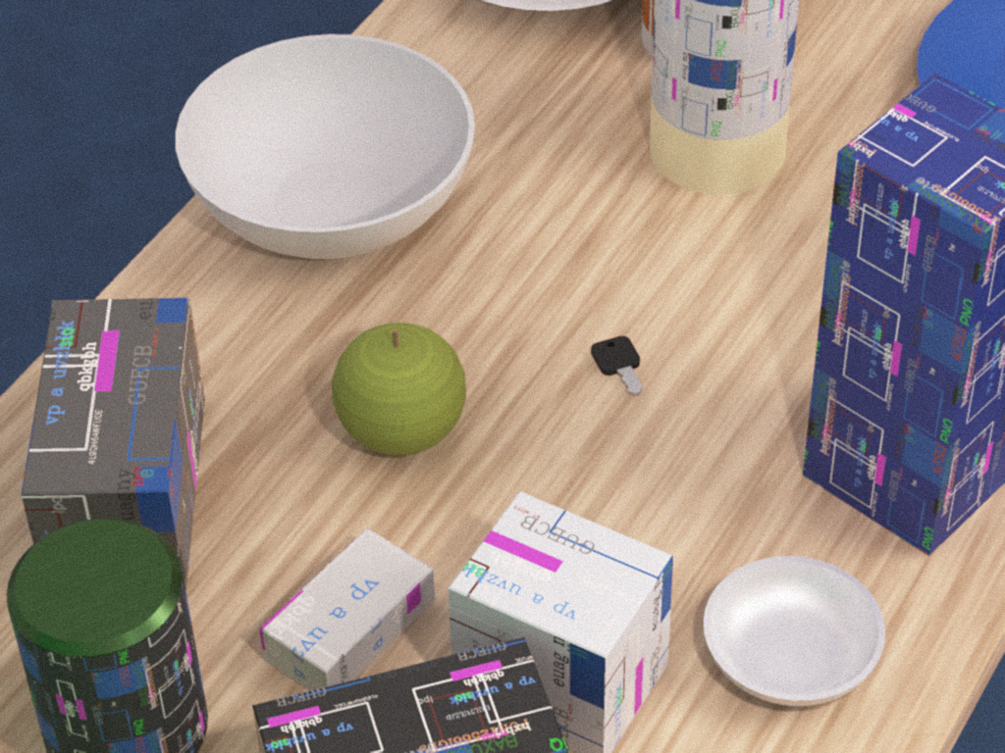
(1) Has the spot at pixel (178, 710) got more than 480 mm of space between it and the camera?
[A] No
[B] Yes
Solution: [B] Yes
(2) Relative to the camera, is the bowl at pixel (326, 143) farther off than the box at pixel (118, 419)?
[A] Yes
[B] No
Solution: [A] Yes
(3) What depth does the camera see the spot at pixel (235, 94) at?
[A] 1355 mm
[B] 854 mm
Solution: [A] 1355 mm
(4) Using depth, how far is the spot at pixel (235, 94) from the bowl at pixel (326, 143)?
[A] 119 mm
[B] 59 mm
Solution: [B] 59 mm
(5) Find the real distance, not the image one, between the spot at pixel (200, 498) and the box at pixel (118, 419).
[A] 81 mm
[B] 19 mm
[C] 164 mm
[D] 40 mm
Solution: [A] 81 mm
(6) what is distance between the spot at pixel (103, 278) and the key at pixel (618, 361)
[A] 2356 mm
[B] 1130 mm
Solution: [B] 1130 mm
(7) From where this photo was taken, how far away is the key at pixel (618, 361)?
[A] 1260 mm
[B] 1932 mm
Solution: [A] 1260 mm
